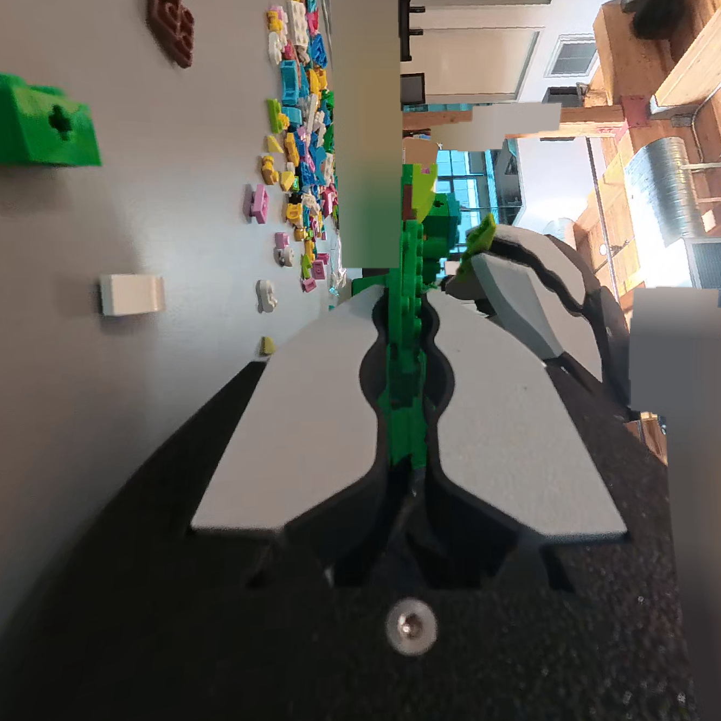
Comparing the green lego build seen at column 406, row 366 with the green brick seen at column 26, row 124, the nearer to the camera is the green brick.
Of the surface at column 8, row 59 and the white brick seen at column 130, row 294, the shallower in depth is the surface at column 8, row 59.
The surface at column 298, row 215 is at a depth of 25.1 centimetres.
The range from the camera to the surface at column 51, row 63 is 7.9 centimetres.
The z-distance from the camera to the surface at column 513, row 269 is 16.6 centimetres.
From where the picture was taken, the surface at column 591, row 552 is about 6.0 centimetres away.
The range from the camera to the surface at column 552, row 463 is 7.2 centimetres.
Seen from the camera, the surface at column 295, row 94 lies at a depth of 24.9 centimetres.
